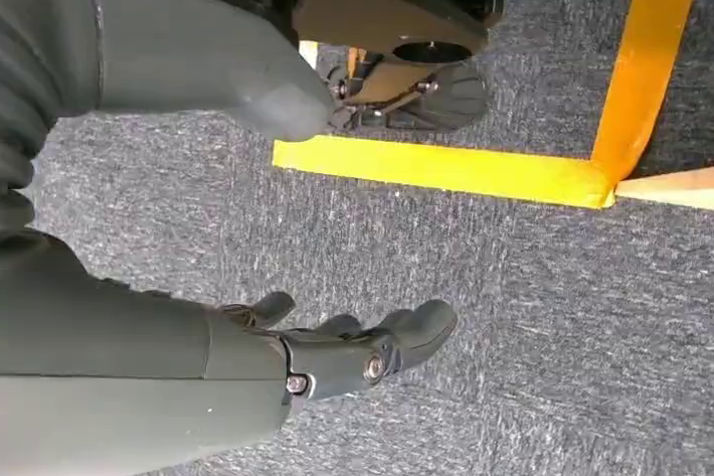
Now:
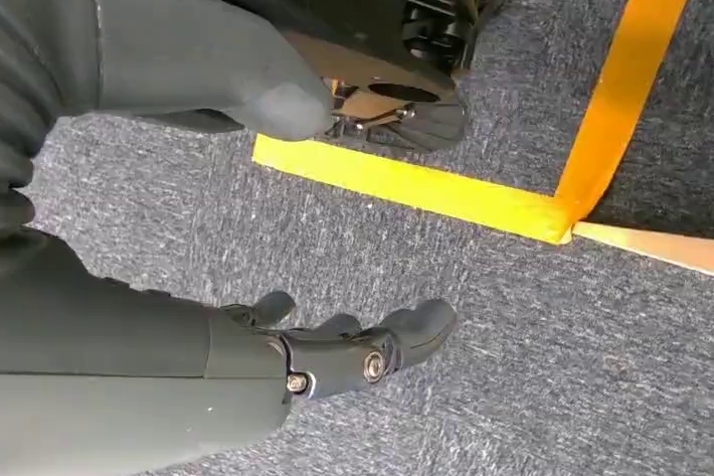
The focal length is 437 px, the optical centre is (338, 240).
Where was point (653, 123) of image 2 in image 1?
[690, 66]
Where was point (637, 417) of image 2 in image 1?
[712, 382]
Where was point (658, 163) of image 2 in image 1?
[701, 108]
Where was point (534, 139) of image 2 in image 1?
[562, 102]
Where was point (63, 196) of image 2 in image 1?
[92, 225]
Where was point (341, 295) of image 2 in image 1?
[378, 289]
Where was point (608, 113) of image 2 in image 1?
[639, 63]
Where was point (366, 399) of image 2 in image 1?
[416, 393]
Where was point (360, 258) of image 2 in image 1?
[393, 248]
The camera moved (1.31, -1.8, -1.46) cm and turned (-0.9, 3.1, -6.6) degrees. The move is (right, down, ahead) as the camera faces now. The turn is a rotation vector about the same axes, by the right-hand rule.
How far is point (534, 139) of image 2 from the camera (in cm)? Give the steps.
Match in image 1: (562, 102)
Lens distortion: small
Corrected for the turn = (562, 102) rotated by (0.9, -3.1, 6.6) degrees = (548, 123)
Shift in y = 123 - 139 = -16 px
Pixels from centre = 123 - 240 = -117 px
Depth = (focal length * move down - pixels from centre * move ahead) / shift = (437 * (-1.8) - (-117) * (-1.46)) / (-16) = (-786.6 - 170.82) / (-16) = -957.42 / (-16) = 59.8 cm
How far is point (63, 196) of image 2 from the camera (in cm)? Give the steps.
Match in image 1: (92, 225)
Lens distortion: small
Corrected for the turn = (92, 225) rotated by (0.9, -3.1, 6.6) degrees = (64, 187)
Shift in y = 187 - 196 = -9 px, too small to triangulate
Depth ~ 93.8 cm
